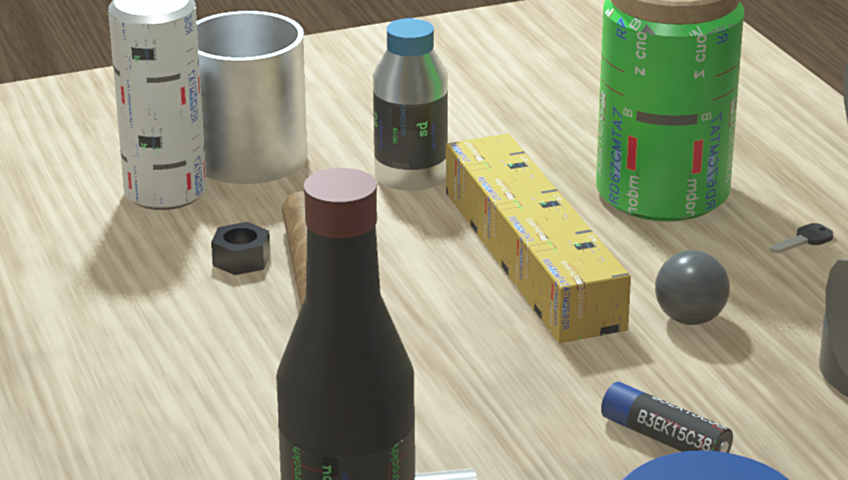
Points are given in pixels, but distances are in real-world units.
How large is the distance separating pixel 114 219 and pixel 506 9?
42.1 cm

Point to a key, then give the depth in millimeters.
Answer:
(805, 237), 1286 millimeters

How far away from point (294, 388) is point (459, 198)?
1.462 ft

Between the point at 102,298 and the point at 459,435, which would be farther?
the point at 102,298

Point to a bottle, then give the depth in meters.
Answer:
[344, 349], 0.876 meters

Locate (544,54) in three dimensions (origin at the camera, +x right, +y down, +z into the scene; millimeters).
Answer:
(88, -136, 1533)

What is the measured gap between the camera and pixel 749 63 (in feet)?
4.979

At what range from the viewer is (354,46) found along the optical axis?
1546 mm

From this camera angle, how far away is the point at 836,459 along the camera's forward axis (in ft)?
3.566

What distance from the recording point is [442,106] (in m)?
1.331

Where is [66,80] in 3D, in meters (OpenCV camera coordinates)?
(-0.256, -0.114, 1.496)

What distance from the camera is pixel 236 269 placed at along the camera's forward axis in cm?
125.2

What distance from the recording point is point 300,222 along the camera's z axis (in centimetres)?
126.0

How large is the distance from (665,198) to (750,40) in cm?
29.9

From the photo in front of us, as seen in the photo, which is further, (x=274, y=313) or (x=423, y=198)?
(x=423, y=198)

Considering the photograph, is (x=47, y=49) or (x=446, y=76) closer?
(x=446, y=76)

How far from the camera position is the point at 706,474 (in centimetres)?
86.4

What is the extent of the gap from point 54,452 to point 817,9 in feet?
9.093

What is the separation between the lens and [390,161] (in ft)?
4.402
